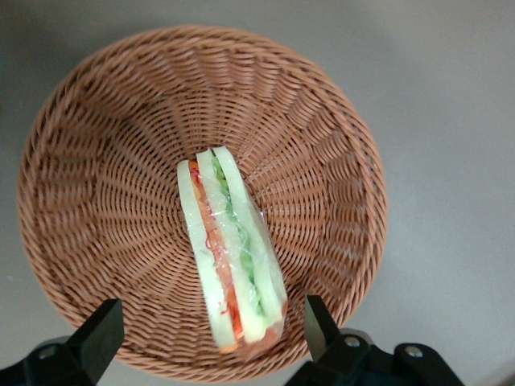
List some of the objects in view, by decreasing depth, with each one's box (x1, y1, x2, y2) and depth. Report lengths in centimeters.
1. brown wicker basket: [19, 26, 387, 382]; 29.0 cm
2. wrapped sandwich: [177, 147, 287, 359]; 20.6 cm

